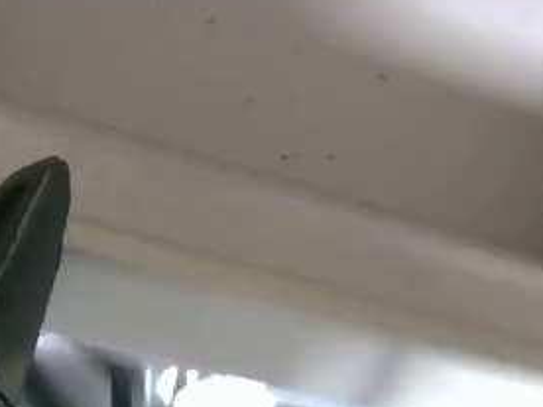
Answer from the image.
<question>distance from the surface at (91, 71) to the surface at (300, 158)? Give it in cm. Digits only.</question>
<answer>10.1</answer>
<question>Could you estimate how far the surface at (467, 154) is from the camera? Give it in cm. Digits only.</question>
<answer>29.9</answer>
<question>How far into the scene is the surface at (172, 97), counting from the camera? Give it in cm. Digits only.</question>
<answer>29.2</answer>
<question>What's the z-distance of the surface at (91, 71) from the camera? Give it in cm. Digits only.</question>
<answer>28.7</answer>
